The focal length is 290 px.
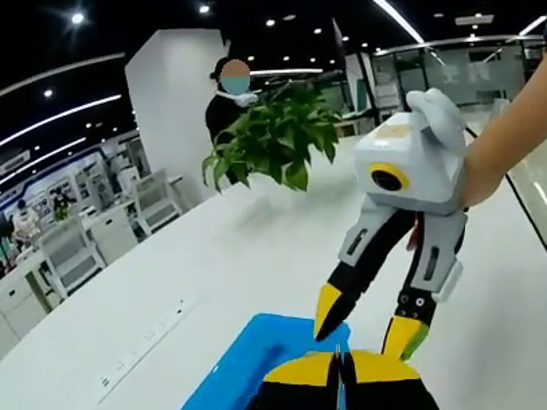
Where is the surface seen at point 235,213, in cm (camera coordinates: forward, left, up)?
(95.2, 12.8, -2.6)

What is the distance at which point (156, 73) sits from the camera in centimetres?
304.3

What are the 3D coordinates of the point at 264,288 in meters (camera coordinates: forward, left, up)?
(0.468, 0.019, -0.140)

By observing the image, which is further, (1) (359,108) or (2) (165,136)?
(2) (165,136)

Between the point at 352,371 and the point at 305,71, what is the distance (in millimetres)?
5923

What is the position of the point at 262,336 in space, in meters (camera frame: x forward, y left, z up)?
(0.314, 0.019, -0.156)

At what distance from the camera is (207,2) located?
2898mm

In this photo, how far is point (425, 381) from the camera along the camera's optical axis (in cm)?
20.4

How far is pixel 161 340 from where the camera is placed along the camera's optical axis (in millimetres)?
410

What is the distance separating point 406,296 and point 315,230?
44.8 centimetres

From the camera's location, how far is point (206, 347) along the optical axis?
14.47 inches

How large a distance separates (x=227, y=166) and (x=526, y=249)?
2.222 feet

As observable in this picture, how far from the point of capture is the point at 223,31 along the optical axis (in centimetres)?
365.3

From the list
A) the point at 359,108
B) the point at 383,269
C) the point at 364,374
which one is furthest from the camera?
the point at 359,108

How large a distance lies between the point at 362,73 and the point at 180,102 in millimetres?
2120

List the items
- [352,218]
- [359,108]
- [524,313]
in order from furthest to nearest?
1. [359,108]
2. [352,218]
3. [524,313]

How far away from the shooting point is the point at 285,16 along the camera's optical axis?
3.744 m

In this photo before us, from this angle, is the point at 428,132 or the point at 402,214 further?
the point at 402,214

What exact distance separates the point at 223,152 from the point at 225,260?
10.96 inches

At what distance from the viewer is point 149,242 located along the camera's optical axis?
980mm

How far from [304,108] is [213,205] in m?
0.616

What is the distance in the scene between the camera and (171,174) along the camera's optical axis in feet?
11.292

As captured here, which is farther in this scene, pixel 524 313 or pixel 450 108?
pixel 524 313
